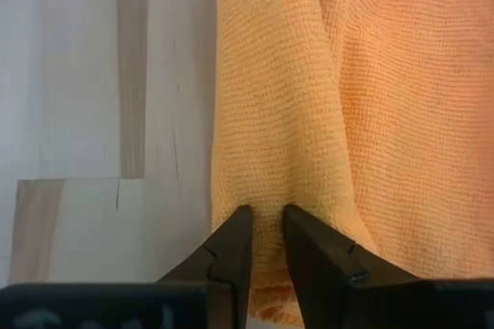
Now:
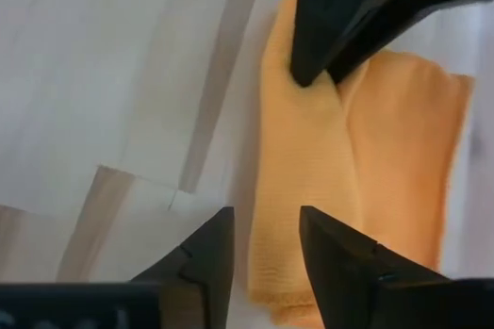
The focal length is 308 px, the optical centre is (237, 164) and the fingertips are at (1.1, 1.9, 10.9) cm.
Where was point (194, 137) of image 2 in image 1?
[123, 116]
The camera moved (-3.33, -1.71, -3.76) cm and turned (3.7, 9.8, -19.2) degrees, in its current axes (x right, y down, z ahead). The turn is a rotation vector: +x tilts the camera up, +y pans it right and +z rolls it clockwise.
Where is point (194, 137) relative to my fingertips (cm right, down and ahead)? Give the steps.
Match in image 1: (123, 116)
Lens distortion: small
With the camera's turn undone = (123, 116) rotated by (-3.7, -9.8, 19.2) degrees = (82, 87)
Shift in x = 82 − 194 = -112 px
Pixels from centre = 82 − 237 = -155 px
Depth = (focal length × move right − pixels from centre × move ahead) ÷ shift = (308 × (-3.33) − (-155) × (-3.76)) ÷ (-112) = (-1025.64 − 582.8) ÷ (-112) = -1608.44 ÷ (-112) = 14.4 cm
Right of the camera = (x − centre x) × depth ÷ focal length = (194 − 237) × 14.4 ÷ 308 = -2.0 cm
Down from the camera = (y − centre y) × depth ÷ focal length = (137 − 164) × 14.4 ÷ 308 = -1.3 cm
Offset = (right, down, depth) − fingertips = (-2.0, -1.3, 14.4) − (1.1, 1.9, 10.9) = (-3.1, -3.2, 3.5) cm
Between the fingers? no
